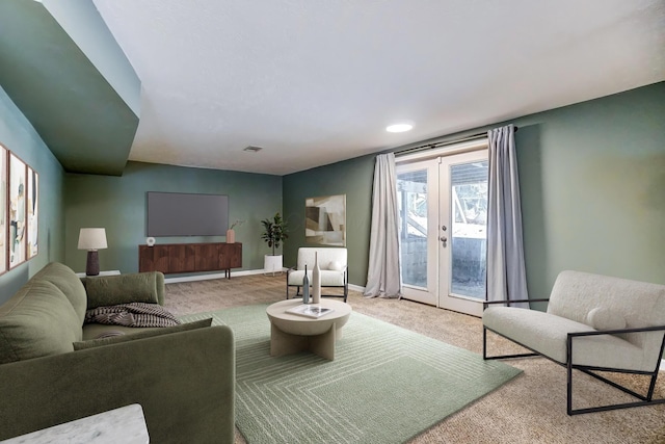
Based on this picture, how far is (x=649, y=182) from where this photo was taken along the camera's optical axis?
2658 mm

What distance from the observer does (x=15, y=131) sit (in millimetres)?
2402

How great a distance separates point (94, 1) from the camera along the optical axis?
1613 mm

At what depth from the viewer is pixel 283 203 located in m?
7.68

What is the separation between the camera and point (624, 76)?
2521mm

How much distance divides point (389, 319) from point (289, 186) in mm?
4451

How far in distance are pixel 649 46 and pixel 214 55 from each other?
285cm

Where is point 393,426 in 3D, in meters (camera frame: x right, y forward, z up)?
(0.34, 1.80, -1.14)

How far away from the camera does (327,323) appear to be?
263 centimetres

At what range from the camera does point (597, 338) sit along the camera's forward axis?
2.04m

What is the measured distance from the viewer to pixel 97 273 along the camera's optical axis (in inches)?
179

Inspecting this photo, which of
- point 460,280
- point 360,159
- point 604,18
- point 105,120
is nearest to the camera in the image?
point 604,18

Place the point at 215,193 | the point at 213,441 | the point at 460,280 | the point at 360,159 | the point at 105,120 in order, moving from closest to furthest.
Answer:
the point at 213,441, the point at 105,120, the point at 460,280, the point at 360,159, the point at 215,193

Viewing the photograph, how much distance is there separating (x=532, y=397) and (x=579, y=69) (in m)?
2.36

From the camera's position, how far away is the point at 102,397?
1.15 metres

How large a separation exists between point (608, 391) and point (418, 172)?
3162 millimetres

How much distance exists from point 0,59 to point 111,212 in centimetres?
475

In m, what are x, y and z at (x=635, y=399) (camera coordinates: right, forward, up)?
(1.97, 2.11, -1.16)

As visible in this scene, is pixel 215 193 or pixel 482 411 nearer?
pixel 482 411

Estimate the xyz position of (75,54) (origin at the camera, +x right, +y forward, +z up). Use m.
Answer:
(-1.30, 1.64, 0.85)

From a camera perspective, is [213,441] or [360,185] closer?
[213,441]

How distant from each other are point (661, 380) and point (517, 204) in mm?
1780

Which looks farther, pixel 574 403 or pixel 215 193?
pixel 215 193
